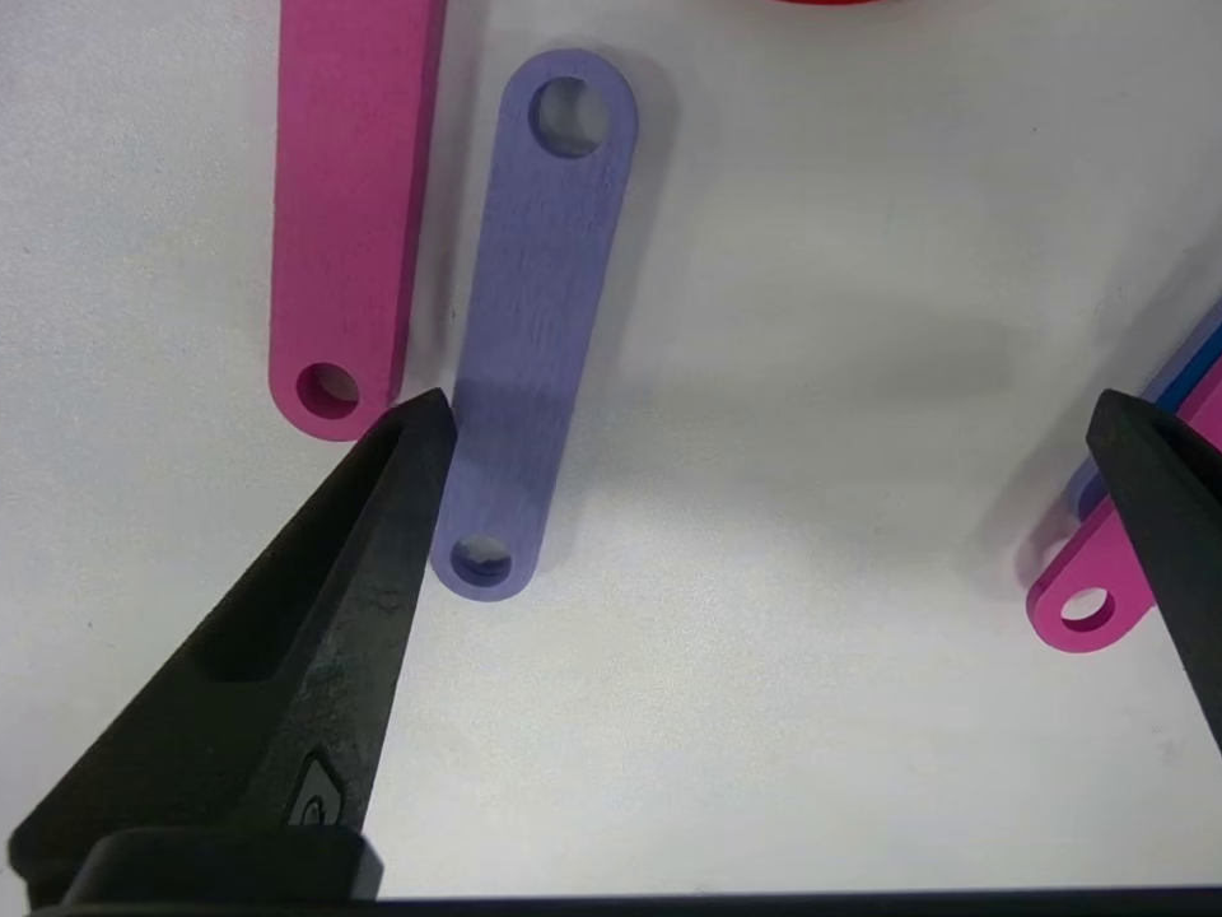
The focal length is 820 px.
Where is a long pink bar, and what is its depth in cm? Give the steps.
Pixel: (359, 55)
Edges: (275, 215), (420, 221)
Span in pixels = sqrt((420 - 275)**2 + (221 - 215)**2) = 145 px
Real span ~ 1.9 cm
Distance = focal length * real span / span in pixels = 820 * 1.9 / 145 = 10.7 cm
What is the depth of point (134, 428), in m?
0.13
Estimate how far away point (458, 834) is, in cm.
17.3
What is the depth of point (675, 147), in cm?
11.6
